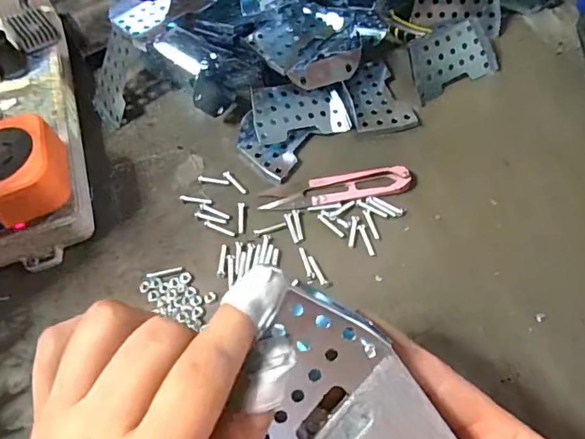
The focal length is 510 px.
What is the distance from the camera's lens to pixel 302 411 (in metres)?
0.191

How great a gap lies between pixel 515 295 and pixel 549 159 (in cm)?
11.1

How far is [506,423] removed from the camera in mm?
199

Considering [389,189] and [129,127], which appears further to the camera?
[129,127]

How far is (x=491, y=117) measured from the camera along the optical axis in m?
0.382

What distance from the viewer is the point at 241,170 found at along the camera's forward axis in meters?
0.367

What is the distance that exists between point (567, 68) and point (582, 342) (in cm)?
22.1

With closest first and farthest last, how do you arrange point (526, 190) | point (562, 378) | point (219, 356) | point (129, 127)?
point (219, 356), point (562, 378), point (526, 190), point (129, 127)

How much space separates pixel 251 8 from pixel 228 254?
188 mm

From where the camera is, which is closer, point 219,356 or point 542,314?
point 219,356

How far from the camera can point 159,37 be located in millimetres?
354

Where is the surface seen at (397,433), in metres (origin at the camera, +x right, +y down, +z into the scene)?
(0.039, 0.079, 0.188)

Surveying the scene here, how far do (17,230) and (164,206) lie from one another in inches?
3.61

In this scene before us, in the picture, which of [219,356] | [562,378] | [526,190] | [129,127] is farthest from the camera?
[129,127]

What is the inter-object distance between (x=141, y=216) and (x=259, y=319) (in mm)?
214

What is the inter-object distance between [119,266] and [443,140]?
244 mm

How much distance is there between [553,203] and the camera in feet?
1.100

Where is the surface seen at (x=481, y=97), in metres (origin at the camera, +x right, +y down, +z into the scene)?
(0.147, -0.095, 0.393)

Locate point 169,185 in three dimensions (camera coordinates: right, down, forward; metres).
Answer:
(-0.088, -0.025, 0.368)

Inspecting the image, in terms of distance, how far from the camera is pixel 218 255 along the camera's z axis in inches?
13.14

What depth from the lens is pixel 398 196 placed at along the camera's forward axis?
0.347m

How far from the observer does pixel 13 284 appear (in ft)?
1.108

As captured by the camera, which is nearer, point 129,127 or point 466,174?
point 466,174
